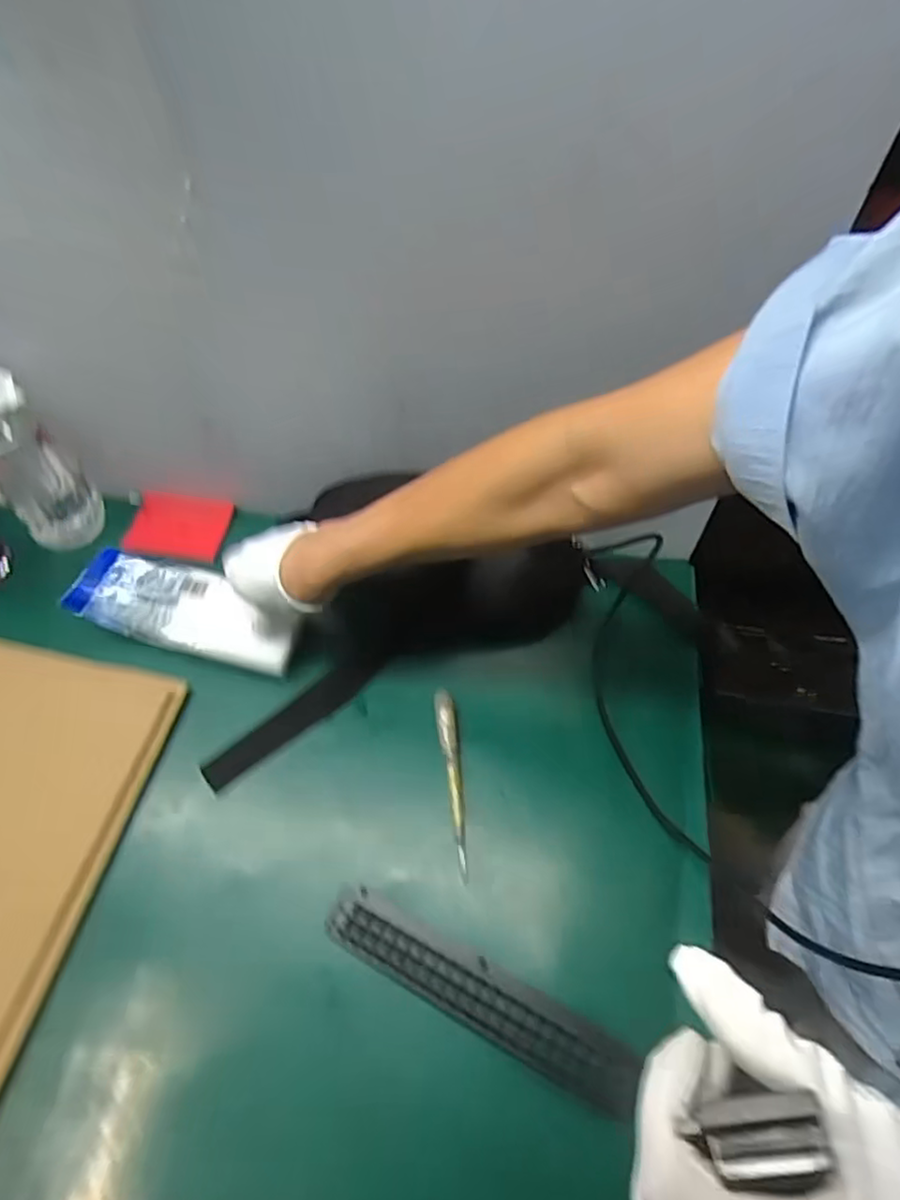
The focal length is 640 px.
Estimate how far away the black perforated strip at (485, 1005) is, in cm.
44.8
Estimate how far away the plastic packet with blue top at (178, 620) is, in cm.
60.4
